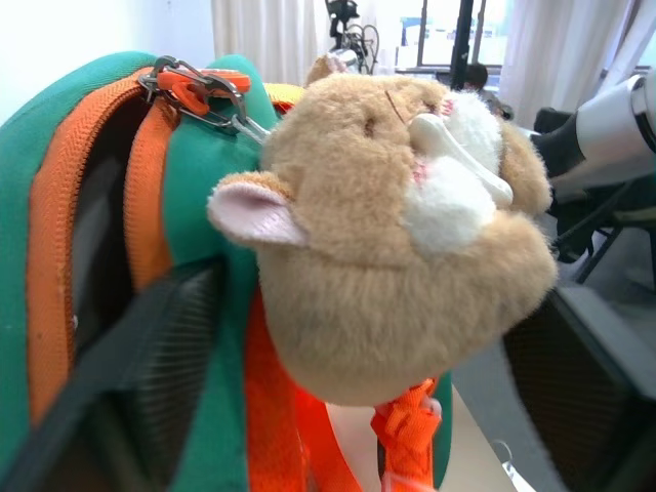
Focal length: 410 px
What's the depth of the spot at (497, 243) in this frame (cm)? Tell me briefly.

Measured from the camera, the spot at (497, 243) is 7.3 cm away.

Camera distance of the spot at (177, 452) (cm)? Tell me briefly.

In camera coordinates, the spot at (177, 452) has a depth of 7.3 cm.

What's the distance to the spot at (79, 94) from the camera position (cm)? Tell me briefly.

Measured from the camera, the spot at (79, 94) is 10.5 cm away.

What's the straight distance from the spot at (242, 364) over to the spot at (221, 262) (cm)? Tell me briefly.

Measured in 3D, the distance from the spot at (242, 364) to the spot at (221, 262) is 2.6 cm.

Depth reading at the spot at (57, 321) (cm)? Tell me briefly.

The spot at (57, 321) appears at a camera distance of 8.5 cm.

